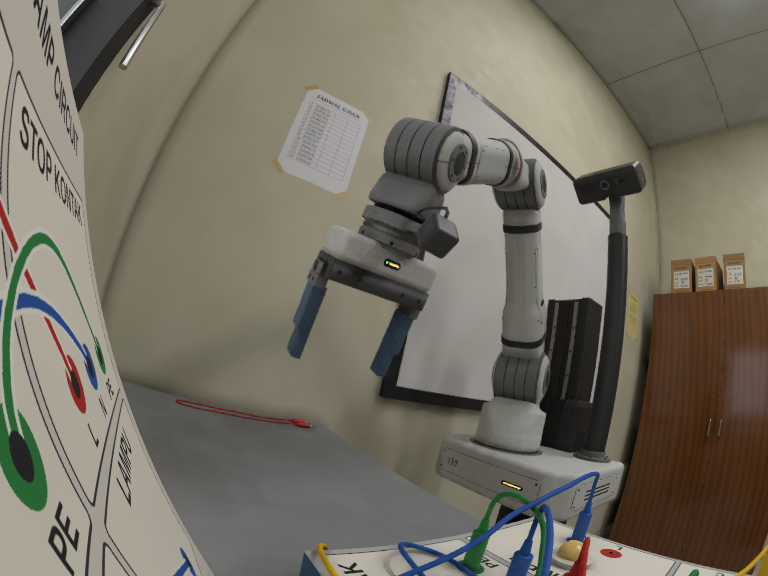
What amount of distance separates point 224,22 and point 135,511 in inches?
38.91

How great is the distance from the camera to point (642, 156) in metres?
2.549

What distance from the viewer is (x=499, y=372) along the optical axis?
2.335 feet

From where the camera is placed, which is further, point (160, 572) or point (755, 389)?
point (755, 389)

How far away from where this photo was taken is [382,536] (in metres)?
0.327

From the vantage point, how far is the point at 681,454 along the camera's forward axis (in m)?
1.545

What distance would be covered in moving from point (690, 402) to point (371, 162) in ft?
7.592

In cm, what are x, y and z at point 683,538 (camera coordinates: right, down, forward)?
(182.4, 152.6, 128.1)

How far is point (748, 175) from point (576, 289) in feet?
7.608

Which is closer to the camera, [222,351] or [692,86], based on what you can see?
[222,351]

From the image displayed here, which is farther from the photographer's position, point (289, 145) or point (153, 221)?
point (289, 145)

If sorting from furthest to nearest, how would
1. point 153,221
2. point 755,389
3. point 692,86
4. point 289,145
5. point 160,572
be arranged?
point 692,86
point 755,389
point 289,145
point 153,221
point 160,572

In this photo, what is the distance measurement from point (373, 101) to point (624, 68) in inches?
95.10

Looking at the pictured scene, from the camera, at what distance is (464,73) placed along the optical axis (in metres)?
1.292

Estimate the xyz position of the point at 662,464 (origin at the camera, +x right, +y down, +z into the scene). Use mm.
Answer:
(1767, 1120, 1628)

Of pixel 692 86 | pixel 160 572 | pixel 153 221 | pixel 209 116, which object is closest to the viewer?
pixel 160 572

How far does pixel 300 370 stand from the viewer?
0.876 m

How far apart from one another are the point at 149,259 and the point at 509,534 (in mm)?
829

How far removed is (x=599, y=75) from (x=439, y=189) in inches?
117.00

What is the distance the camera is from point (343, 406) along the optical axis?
0.930m

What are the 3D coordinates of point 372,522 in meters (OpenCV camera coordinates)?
(-0.013, 0.272, 0.360)

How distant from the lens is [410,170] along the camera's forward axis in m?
0.331

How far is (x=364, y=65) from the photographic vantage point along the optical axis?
1036 millimetres
